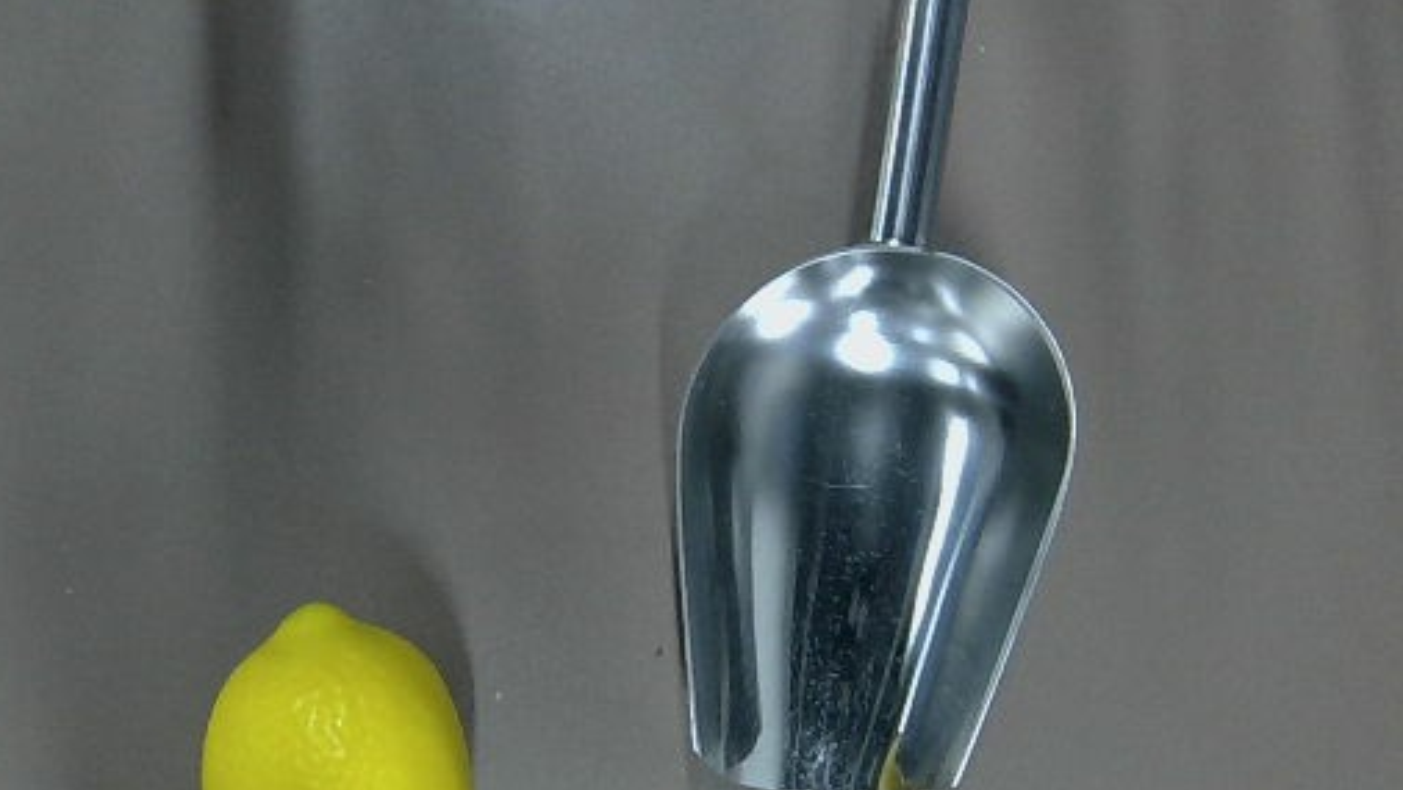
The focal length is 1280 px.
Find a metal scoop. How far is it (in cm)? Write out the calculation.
Location: (877, 411)
Endpoints: (766, 289), (1068, 389)
Apparent span = √((1068 - 766)² + (389 - 289)²) = 318 px
True span ≈ 7.8 cm
Depth = focal length · true span / apparent span = 1280 · 7.8 / 318 = 31.4 cm
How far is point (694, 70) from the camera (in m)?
0.356
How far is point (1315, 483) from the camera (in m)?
0.353
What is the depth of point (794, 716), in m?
0.335
